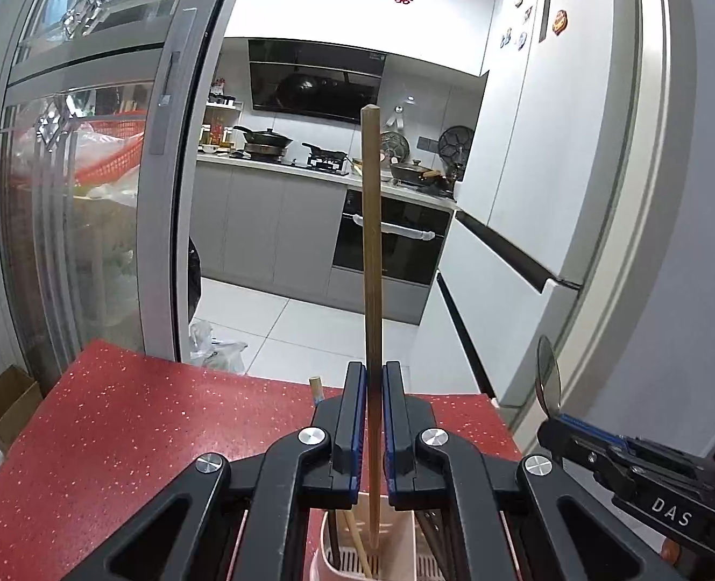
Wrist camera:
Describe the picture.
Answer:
A black gripper holds a long wooden stick above a pale holder by a speckled red surface, with a grey and white kitchen behind it.
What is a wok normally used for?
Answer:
It is normally used for stir-frying and cooking food over heat.
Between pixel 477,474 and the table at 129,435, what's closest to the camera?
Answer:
Pixel 477,474 is in front.
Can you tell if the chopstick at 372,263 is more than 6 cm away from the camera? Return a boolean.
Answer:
true
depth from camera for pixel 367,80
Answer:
Depth: 184.6 cm.
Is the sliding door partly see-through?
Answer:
Yes, it has clear panels.
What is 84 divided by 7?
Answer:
84 divided by 7 is 12.
